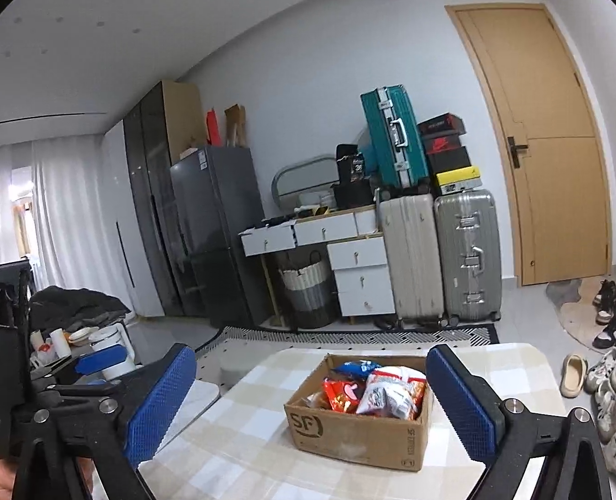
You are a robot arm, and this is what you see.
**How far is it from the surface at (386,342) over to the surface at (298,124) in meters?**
1.79 m.

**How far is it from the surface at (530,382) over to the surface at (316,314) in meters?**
1.66 m.

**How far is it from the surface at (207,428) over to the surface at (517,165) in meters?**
2.22 m.

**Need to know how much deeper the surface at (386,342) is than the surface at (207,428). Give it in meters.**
1.13 m.

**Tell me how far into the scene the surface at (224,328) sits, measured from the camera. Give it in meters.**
2.34 m.

